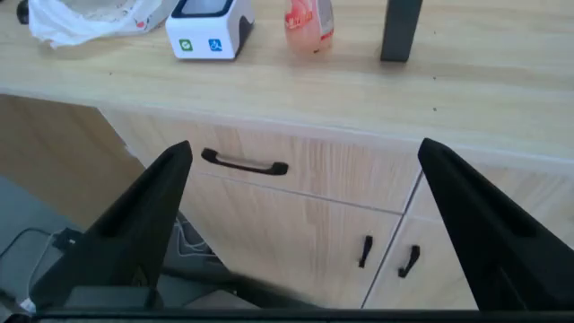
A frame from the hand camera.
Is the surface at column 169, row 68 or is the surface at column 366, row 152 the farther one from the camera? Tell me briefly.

The surface at column 169, row 68 sits farther back.

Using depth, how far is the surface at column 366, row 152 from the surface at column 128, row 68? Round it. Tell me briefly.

Somewhere around 38 centimeters.

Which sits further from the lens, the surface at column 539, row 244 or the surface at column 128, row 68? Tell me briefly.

I think the surface at column 128, row 68.

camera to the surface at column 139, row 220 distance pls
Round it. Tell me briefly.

Maybe 8 centimeters.

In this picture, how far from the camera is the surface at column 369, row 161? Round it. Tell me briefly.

Depth: 35 centimeters.

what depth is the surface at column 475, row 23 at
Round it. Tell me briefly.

Approximately 40 centimeters.

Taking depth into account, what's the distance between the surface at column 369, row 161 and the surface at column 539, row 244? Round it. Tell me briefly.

approx 28 centimeters

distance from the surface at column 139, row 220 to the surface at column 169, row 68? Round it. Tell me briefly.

They're about 42 centimeters apart.

